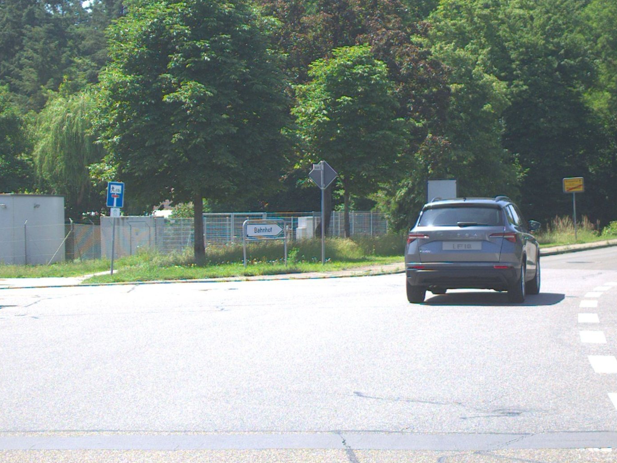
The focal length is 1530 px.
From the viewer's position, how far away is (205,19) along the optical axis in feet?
151

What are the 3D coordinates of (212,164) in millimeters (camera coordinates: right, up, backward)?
(-2861, 1994, -45711)

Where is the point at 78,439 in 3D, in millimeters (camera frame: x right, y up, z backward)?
(-1539, -1380, -10217)

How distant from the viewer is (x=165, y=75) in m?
45.6

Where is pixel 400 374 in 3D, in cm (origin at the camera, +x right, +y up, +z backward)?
(82, -125, -1362)

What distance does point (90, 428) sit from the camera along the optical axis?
10597 mm

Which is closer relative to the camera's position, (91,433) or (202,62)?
(91,433)

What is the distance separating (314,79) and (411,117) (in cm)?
691

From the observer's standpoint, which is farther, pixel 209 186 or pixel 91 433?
pixel 209 186

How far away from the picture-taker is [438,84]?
56.8 meters

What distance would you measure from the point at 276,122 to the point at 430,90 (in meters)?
13.4

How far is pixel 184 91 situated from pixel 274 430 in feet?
119

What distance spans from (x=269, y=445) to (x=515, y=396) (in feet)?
9.56

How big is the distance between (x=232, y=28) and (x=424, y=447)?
37.0 meters

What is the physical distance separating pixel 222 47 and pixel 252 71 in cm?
118

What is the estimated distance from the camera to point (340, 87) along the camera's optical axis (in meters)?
51.1

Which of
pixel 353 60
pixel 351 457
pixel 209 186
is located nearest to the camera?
pixel 351 457

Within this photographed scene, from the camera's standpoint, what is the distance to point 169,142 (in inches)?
1818

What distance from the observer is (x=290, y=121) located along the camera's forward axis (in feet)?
155

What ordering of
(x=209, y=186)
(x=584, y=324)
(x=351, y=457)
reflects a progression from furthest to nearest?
(x=209, y=186)
(x=584, y=324)
(x=351, y=457)

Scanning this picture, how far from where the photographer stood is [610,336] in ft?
57.3

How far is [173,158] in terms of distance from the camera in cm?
4547

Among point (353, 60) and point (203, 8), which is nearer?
point (203, 8)
